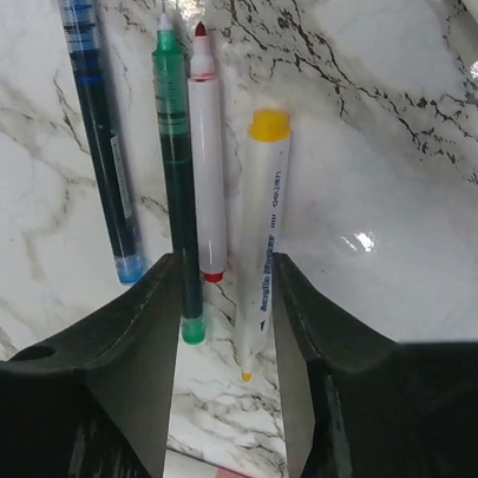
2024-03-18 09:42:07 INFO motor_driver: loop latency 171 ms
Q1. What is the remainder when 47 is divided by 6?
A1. It is 5.

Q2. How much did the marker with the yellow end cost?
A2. I can't tell its price from the photo.

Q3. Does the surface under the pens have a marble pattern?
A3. Yes, it does.

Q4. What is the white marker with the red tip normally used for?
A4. Drawing or coloring

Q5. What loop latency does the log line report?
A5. The log line reports a loop latency of 171 ms.

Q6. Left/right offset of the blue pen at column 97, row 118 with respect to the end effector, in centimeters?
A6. Left by 4.0 cm

